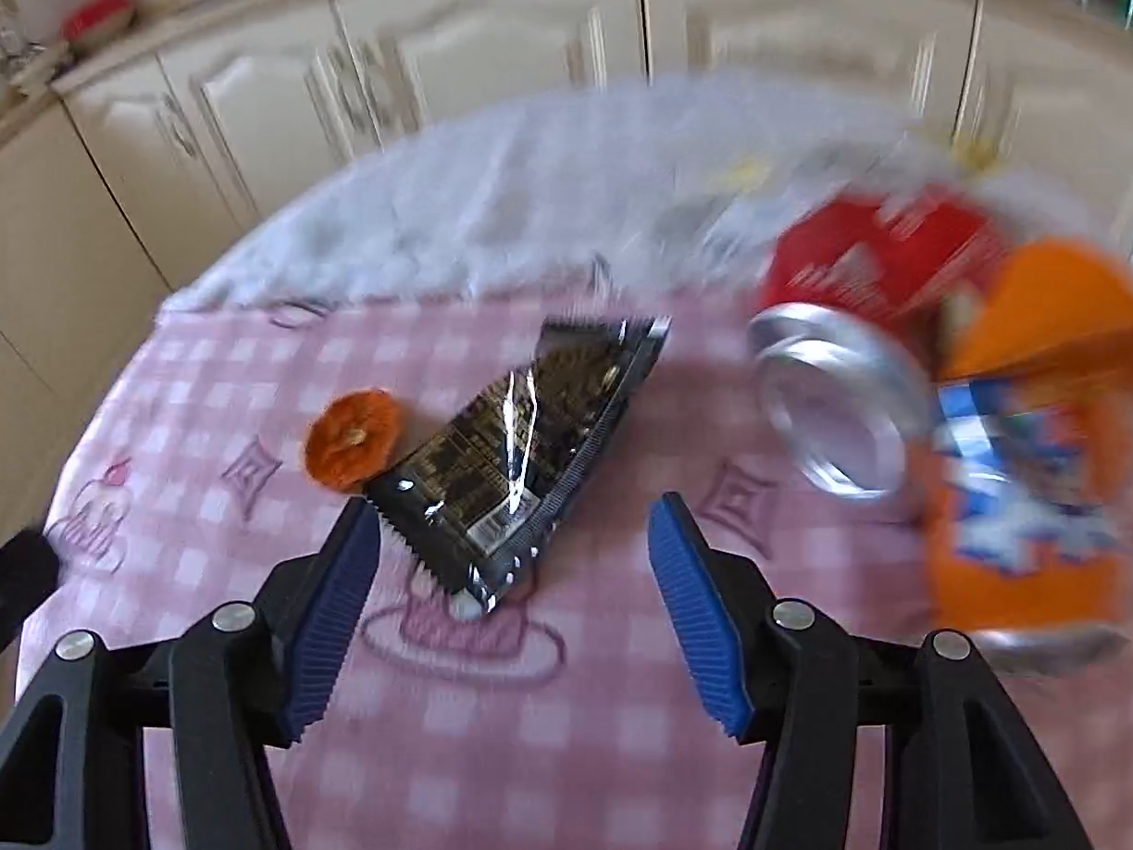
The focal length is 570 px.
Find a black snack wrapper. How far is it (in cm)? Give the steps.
Pixel: (476, 502)
Edge pixels: (418, 556), (668, 331)
Size in the image = sqrt((668 - 418)**2 + (556 - 331)**2) = 336 px
True size ~ 9.7 cm
Depth = focal length * true size / size in the image = 570 * 9.7 / 336 = 16.5 cm
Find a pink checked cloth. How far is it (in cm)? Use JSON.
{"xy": [517, 799], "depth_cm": 10.6}
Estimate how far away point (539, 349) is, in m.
0.180
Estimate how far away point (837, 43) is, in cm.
50.0
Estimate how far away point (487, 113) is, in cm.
33.4
